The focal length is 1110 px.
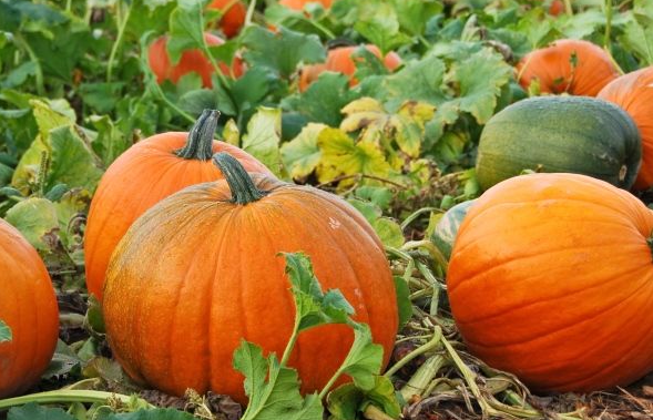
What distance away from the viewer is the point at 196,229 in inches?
101

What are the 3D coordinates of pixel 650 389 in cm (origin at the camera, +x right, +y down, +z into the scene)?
(79, 44, 274)

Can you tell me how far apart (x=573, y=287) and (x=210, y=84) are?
3118mm

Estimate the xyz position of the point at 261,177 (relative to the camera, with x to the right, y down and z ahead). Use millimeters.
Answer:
(-166, -81, 2819)

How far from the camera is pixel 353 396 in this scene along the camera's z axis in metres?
2.56

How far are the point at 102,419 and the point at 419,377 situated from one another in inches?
33.9

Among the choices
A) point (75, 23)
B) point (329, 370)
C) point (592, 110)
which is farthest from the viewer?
point (75, 23)

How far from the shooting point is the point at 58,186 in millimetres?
3733

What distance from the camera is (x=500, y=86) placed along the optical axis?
4545 mm

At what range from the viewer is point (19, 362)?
2.59 meters

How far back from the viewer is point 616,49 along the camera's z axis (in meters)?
5.50

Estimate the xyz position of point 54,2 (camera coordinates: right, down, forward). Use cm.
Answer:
(-175, -133, 712)

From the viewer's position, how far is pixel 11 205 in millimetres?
4121

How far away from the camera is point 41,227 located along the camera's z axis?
334 cm

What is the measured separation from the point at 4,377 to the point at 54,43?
3257mm

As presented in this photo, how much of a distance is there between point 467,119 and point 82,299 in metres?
1.97

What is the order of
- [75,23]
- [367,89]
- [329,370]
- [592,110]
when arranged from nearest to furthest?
[329,370] → [592,110] → [367,89] → [75,23]

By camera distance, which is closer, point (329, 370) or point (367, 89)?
point (329, 370)

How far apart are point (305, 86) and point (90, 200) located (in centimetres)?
193

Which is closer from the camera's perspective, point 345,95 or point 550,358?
point 550,358

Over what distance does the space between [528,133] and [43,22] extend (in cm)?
276

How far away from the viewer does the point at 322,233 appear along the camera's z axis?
101 inches

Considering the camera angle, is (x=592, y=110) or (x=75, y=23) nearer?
(x=592, y=110)
